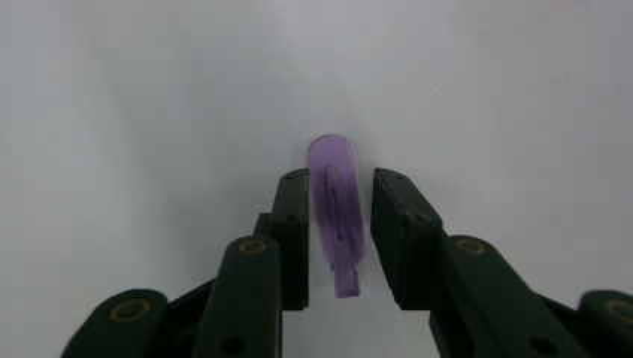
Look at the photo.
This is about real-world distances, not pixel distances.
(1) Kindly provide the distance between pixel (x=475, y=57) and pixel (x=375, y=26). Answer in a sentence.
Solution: Between pixel (x=475, y=57) and pixel (x=375, y=26), the distance is 3.5 cm.
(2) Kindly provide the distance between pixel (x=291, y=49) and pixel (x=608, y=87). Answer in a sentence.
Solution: Between pixel (x=291, y=49) and pixel (x=608, y=87), the distance is 10.5 cm.
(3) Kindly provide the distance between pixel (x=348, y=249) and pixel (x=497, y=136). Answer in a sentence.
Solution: Between pixel (x=348, y=249) and pixel (x=497, y=136), the distance is 6.5 cm.
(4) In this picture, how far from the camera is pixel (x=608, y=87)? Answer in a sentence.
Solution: Pixel (x=608, y=87) is at a depth of 10.6 cm.
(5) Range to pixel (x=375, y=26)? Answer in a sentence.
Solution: From the look of it, pixel (x=375, y=26) is 10.7 cm from the camera.
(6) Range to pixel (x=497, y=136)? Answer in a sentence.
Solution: In this image, the depth of pixel (x=497, y=136) is roughly 11.0 cm.
